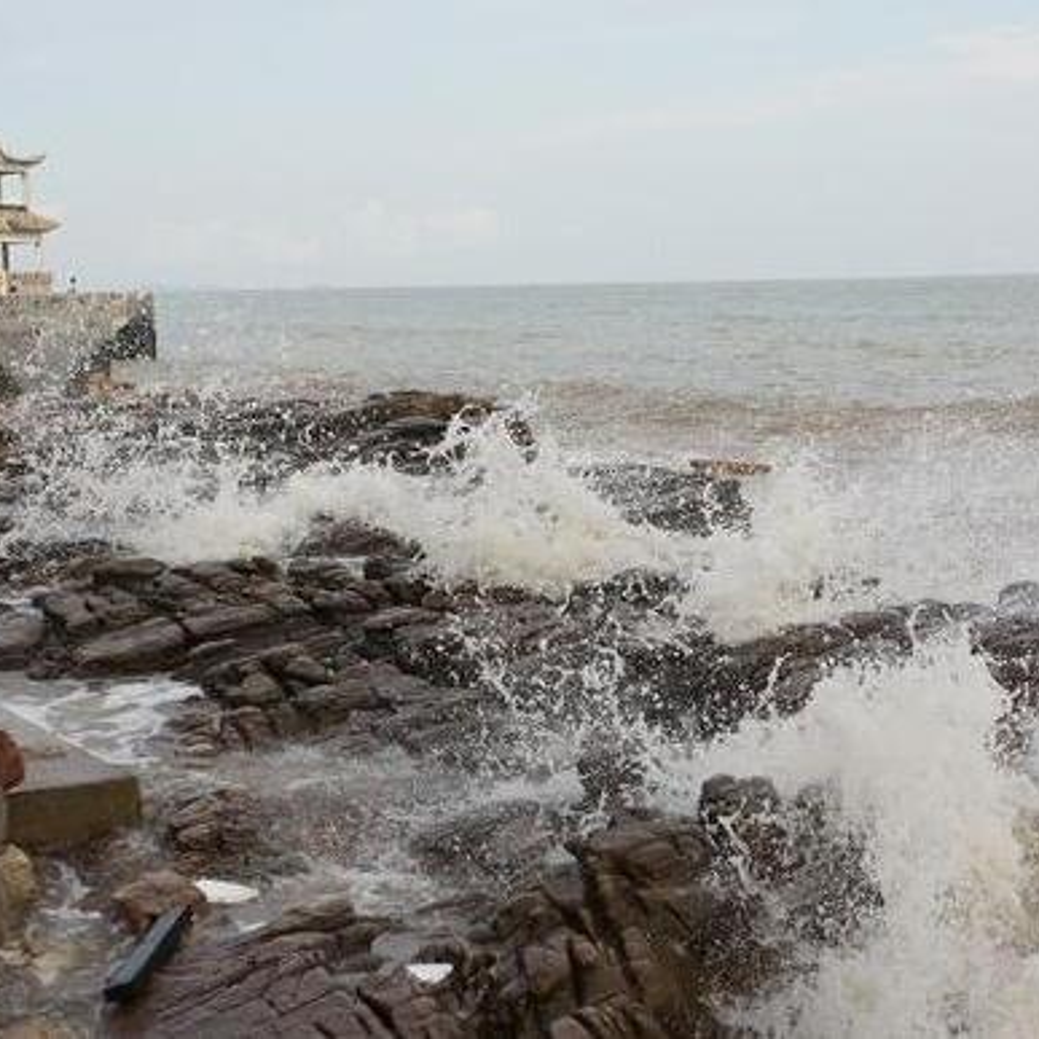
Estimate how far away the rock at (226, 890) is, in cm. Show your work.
Endpoints: (193, 886), (259, 895)
True size ≈ 30.5 cm
Size in pixels = √((259 − 193)² + (895 − 886)²) = 67 px
Focal length ≈ 1500 px
Depth = focal length × true size / size in pixels = 1500 × 30.5 / 67 = 682.8 cm
